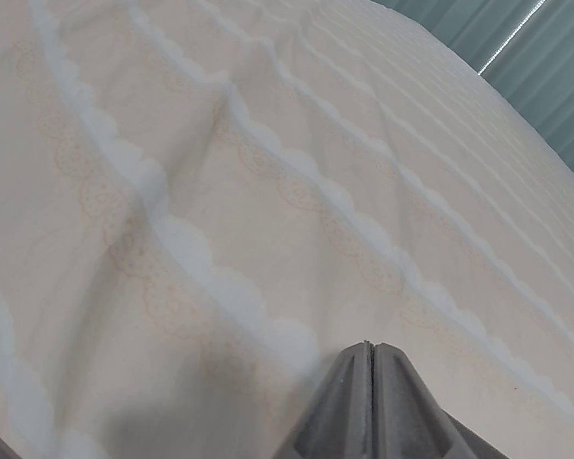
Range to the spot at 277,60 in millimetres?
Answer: 223
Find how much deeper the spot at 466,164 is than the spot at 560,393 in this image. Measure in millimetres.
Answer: 126
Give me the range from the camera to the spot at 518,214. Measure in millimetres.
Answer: 243
